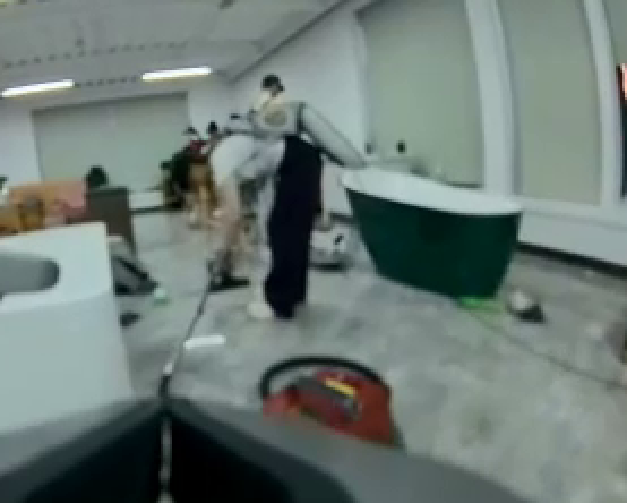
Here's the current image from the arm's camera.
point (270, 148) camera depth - 1584 mm
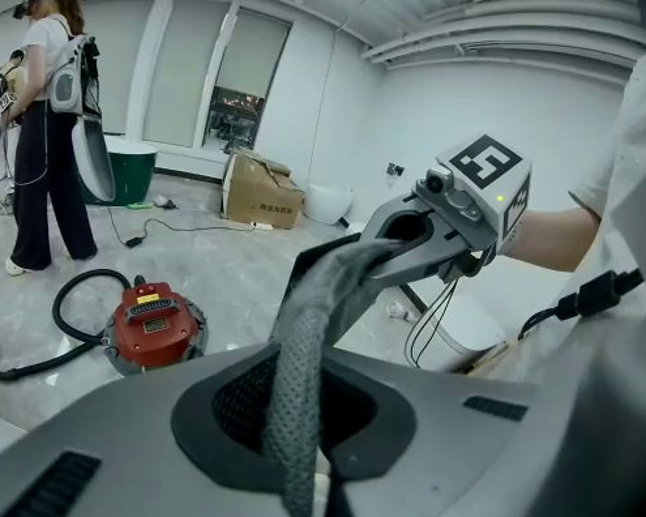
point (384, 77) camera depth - 2312 mm
